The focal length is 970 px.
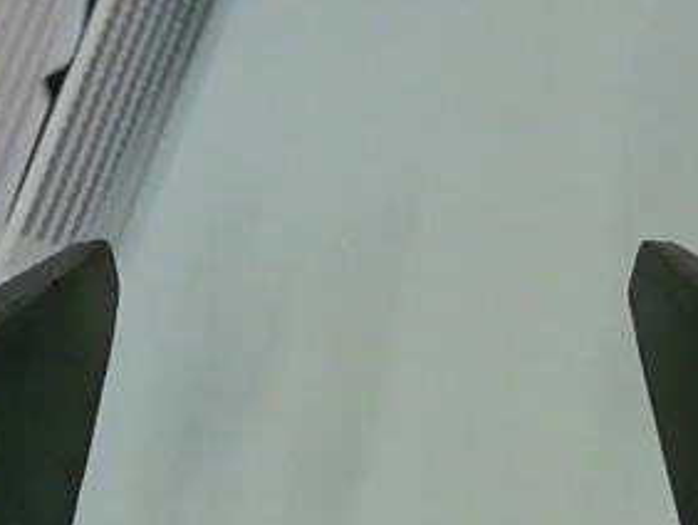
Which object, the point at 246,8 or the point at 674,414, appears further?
the point at 246,8

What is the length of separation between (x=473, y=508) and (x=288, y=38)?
0.380 meters

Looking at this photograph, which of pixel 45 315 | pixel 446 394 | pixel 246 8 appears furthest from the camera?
pixel 246 8

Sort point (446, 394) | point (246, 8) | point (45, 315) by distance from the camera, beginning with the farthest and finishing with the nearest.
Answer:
point (246, 8), point (446, 394), point (45, 315)

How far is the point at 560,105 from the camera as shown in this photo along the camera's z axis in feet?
1.722

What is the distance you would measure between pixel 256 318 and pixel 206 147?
163 millimetres

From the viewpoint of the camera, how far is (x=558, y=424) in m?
0.469

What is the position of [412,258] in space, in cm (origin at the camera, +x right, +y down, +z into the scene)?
(3.4, -0.3, 55.9)

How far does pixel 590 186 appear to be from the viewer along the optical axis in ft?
1.632

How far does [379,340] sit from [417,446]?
0.068 meters

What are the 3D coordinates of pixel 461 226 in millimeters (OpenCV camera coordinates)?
(61, -22, 544)

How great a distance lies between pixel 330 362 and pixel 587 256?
0.173 meters

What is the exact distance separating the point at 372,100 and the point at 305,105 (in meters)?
0.063

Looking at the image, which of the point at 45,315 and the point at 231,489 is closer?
the point at 45,315

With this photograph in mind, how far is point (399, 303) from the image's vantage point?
21.80 inches

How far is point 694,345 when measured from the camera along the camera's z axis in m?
0.127

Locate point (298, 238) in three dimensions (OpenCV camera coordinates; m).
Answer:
(-0.037, -0.017, 0.625)

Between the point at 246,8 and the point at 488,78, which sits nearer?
the point at 488,78

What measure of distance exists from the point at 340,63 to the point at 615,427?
32.6cm

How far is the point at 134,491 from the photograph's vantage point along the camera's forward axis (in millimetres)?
651

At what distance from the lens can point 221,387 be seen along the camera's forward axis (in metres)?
0.628

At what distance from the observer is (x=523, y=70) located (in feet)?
1.803

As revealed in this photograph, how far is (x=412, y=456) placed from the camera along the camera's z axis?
518 millimetres
